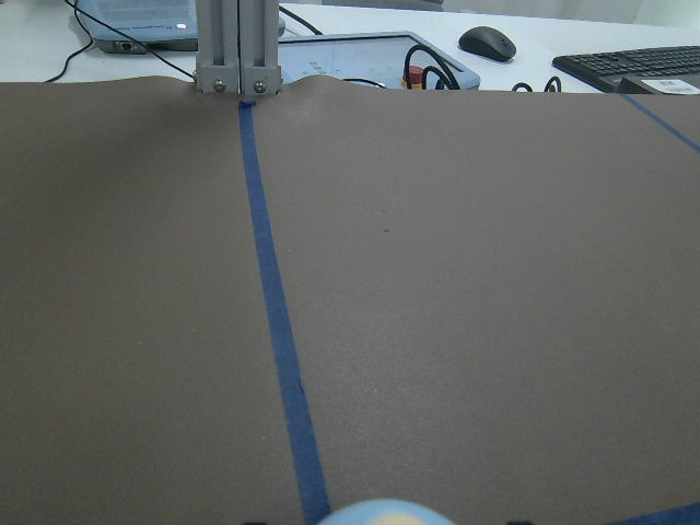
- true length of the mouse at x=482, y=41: 10 cm
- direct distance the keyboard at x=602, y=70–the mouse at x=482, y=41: 21 cm
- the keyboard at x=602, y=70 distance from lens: 86 cm
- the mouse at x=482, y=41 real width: 5 cm
